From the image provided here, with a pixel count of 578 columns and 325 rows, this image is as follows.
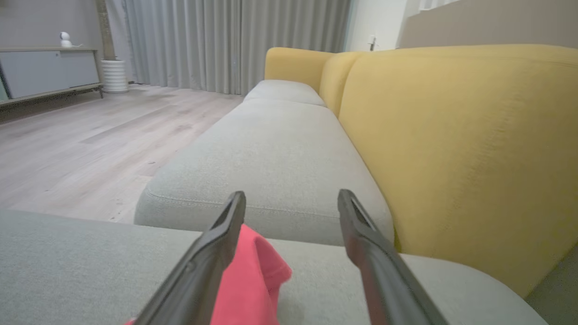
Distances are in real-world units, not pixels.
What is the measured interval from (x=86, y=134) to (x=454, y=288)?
6.828 ft

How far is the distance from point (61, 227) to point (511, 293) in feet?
2.107

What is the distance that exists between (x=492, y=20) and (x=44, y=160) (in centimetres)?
207.4

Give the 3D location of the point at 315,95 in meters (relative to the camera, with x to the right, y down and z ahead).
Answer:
(0.202, -0.500, 1.767)

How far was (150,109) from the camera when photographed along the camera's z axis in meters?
2.281

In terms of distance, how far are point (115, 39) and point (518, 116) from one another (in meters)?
3.955

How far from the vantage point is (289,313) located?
0.708 feet

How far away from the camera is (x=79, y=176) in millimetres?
1077

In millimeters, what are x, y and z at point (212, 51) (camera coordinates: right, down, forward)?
(-1073, -1553, 3316)

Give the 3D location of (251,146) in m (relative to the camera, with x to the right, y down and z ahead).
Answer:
(-0.104, -0.043, 0.640)

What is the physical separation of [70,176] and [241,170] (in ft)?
3.579

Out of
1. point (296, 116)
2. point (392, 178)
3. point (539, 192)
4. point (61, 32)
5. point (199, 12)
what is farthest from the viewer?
point (199, 12)

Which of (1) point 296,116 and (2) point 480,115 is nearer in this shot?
(2) point 480,115

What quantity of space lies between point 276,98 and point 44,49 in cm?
202.4

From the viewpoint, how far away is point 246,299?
14.8cm

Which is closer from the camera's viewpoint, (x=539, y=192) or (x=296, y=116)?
(x=539, y=192)

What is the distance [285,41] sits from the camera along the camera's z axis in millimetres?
3254

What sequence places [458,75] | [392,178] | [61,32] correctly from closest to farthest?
[458,75] < [392,178] < [61,32]

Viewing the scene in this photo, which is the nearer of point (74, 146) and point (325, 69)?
point (74, 146)

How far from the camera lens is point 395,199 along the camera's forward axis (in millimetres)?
548

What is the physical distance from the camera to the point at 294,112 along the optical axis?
1.092m

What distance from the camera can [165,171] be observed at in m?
0.514

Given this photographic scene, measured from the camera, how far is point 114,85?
107.97 inches
